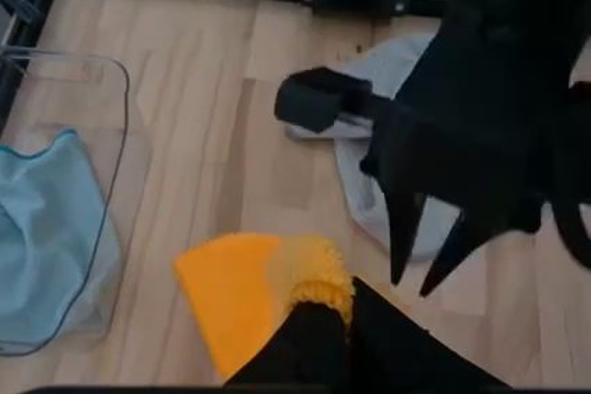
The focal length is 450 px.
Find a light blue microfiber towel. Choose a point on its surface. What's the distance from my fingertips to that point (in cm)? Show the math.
Where the fingertips would meet: pixel (345, 304), depth: about 11.0 cm
Light blue microfiber towel: pixel (35, 254), depth: about 39.9 cm
Forward = object depth - fingertip depth = 39.9 - 11.0 = 28.9 cm
Right of the fingertips: about -24.8 cm
Down from the fingertips: about 0.7 cm
Distance = sqrt(forward^2 + right^2 + down^2) = sqrt(28.9^2 + (-24.8)^2 + 0.7^2) = 38.1 cm
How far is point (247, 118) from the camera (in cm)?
50.2
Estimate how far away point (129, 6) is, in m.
0.553
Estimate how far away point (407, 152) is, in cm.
16.5
